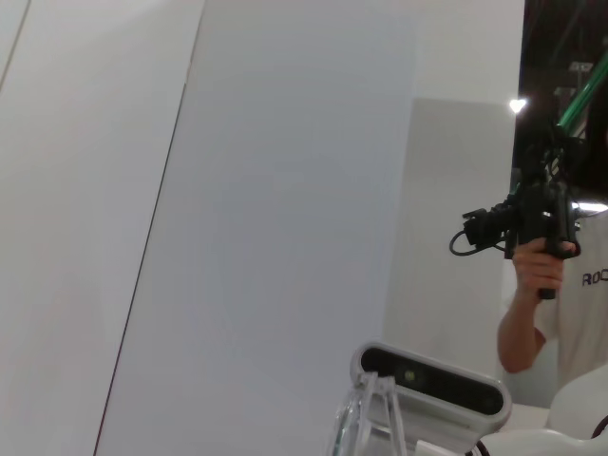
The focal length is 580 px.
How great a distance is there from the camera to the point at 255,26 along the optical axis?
1.07 meters

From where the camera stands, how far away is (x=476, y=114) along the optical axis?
2.20 metres

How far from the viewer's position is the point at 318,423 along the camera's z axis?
825 millimetres

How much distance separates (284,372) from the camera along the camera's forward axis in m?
0.85

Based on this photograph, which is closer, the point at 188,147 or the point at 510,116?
the point at 188,147

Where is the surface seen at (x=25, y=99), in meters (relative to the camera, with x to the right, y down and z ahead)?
(-0.282, -0.137, 0.603)

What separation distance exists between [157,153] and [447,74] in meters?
1.65

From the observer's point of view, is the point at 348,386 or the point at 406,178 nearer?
the point at 348,386

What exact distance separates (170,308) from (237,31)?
0.52 metres

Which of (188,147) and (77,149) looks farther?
(188,147)

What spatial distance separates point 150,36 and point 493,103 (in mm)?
1650

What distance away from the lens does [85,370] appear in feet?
2.57

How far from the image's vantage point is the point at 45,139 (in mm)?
644

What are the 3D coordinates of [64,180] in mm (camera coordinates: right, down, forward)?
(-276, -61, 687)

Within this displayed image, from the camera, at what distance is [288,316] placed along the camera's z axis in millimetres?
875

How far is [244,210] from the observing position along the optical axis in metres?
0.94

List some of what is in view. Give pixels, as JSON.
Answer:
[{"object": "clear glasses", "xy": [364, 418]}]

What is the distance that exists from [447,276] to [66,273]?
1477mm
